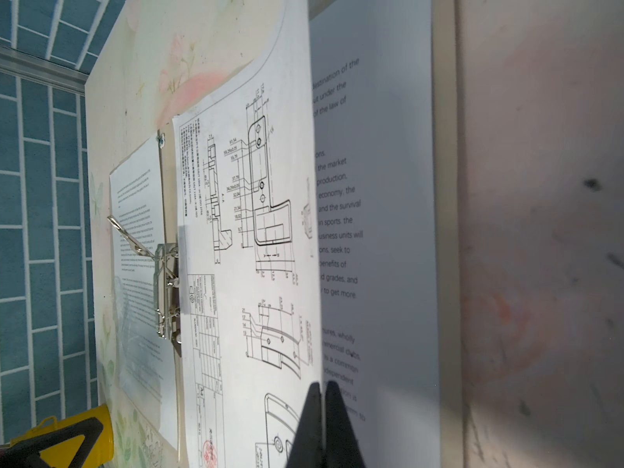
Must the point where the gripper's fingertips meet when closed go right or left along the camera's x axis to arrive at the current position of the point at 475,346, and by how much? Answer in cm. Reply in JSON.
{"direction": "right", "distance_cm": 5.5}

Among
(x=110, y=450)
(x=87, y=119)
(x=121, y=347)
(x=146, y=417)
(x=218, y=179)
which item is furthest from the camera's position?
(x=87, y=119)

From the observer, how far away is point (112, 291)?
42.4 cm

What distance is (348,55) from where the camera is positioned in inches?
4.81

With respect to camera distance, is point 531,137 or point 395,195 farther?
point 395,195

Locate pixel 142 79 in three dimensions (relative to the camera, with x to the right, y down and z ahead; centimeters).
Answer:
(-19.3, -16.5, 31.2)

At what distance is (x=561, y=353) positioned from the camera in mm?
74

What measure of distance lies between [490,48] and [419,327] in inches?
3.69

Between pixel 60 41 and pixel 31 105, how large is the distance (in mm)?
139

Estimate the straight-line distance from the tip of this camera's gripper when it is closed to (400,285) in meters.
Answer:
0.05

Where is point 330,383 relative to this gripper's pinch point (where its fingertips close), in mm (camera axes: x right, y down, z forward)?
(5, -5, -3)

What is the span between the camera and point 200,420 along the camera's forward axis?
219mm

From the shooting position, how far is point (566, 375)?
0.07 m

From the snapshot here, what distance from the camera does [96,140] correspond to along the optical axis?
0.48 m

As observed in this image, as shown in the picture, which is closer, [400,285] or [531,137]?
[531,137]

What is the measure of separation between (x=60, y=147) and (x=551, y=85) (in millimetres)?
760

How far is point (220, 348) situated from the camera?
0.637ft

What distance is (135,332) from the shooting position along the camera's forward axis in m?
0.35

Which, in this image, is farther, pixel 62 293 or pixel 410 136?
pixel 62 293

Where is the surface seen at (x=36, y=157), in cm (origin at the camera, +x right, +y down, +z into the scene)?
(-53.1, -13.8, 52.8)

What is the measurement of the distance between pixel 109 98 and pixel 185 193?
305mm

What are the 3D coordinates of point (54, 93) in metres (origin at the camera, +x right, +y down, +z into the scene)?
(-0.512, -0.262, 0.548)

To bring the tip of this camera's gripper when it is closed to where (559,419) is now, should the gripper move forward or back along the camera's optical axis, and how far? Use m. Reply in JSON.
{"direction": "back", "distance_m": 0.019}

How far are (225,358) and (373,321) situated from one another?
0.421ft

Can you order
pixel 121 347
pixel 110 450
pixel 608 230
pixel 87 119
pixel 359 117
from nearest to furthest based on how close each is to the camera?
pixel 608 230 < pixel 359 117 < pixel 121 347 < pixel 110 450 < pixel 87 119

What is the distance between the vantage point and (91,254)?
0.58m

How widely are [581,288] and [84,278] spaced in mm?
760
